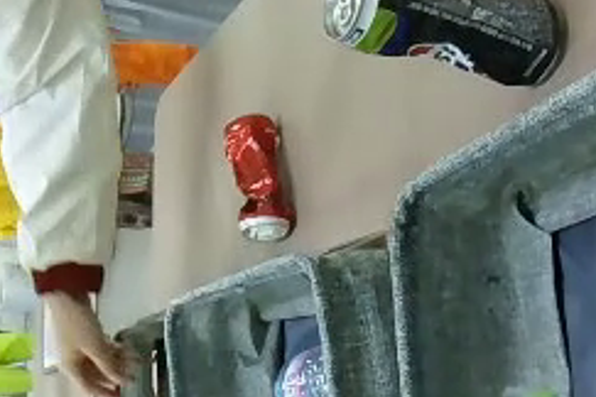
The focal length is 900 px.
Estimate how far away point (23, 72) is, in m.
0.872
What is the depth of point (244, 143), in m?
0.861
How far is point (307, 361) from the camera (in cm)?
65.4
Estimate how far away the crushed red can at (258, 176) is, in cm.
88.6
